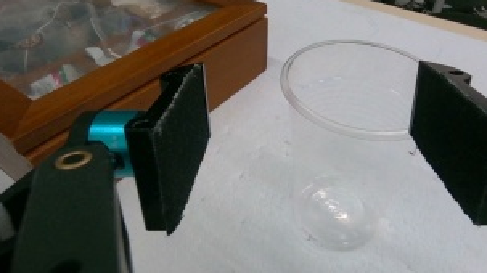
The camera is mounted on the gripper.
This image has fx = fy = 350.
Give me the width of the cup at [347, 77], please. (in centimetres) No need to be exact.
5cm
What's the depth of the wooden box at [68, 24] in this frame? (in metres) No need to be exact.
The camera is 0.27m from the wooden box at [68, 24].
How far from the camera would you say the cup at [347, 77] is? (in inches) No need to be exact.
Around 7in.
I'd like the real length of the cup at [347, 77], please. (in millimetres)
I'd say 109mm.
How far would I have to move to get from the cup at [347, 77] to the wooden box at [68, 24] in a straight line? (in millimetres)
Looks like 221mm.
